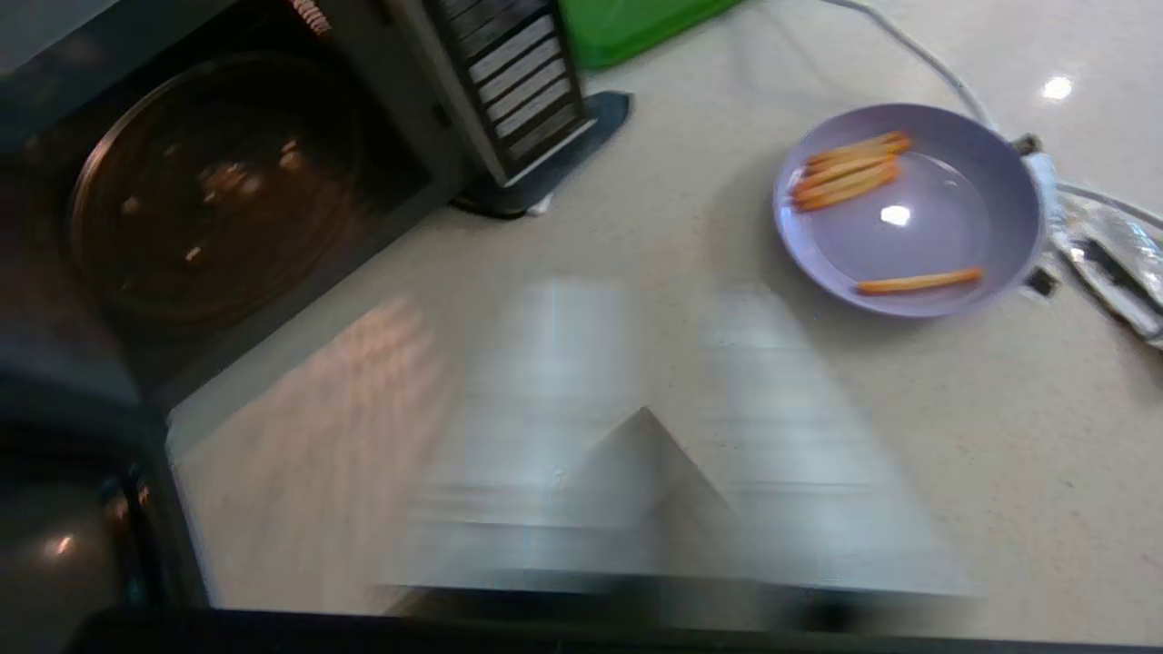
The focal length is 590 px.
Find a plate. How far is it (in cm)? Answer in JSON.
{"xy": [950, 219], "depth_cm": 48.1}
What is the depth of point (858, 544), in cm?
40.1
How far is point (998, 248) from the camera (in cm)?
45.6
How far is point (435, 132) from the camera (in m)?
0.462
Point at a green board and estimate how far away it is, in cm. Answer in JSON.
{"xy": [620, 28], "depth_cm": 58.3}
